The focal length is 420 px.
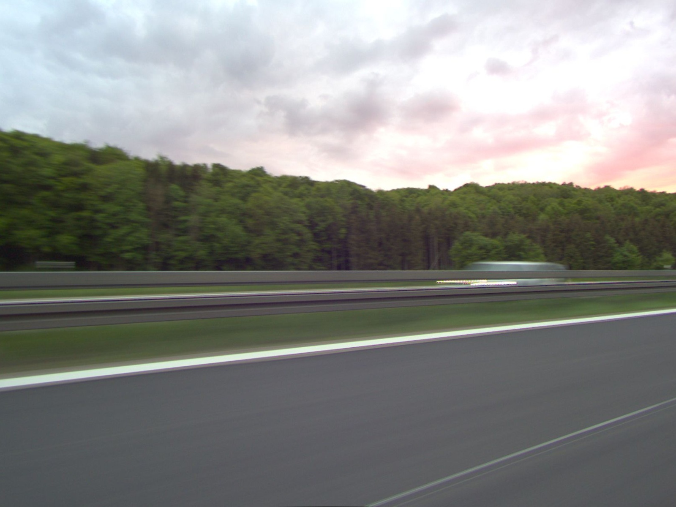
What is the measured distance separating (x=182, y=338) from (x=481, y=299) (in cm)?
666

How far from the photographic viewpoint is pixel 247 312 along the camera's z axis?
688 centimetres

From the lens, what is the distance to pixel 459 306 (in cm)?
943

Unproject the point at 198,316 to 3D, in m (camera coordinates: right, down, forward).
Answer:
(-2.18, 0.94, 6.46)

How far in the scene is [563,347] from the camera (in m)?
7.37

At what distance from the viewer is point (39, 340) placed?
6.07 meters

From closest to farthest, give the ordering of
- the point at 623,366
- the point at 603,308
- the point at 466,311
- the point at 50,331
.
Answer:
1. the point at 50,331
2. the point at 623,366
3. the point at 466,311
4. the point at 603,308

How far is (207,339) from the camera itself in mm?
7214

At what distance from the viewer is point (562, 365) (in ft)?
20.2

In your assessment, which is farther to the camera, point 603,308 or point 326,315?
point 603,308

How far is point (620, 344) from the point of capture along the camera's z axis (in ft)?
25.7

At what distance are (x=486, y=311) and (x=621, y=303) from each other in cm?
633

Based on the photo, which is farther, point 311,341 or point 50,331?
point 311,341

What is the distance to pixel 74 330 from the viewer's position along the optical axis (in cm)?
554

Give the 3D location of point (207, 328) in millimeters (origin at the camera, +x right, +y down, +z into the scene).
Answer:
(-2378, 1310, 7534)

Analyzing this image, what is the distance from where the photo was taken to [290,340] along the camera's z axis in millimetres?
7328

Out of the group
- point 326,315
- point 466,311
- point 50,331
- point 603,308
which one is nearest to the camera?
point 50,331

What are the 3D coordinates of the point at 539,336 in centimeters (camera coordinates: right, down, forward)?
(396, 157, 825)

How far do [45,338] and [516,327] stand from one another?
29.3 ft

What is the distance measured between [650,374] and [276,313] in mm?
5551

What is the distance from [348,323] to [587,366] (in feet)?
13.4

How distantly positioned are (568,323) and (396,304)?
182 inches

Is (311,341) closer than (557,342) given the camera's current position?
Yes
